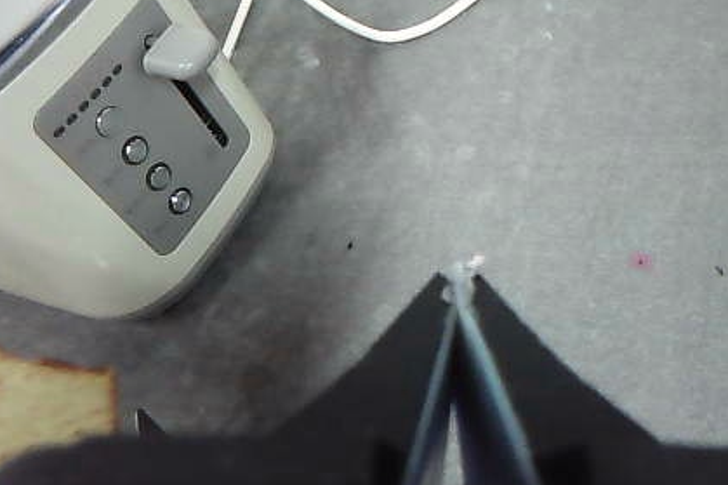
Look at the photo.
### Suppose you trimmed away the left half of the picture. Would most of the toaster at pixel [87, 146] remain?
No.

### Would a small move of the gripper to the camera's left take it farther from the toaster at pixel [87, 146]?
No.

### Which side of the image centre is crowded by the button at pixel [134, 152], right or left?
Left.

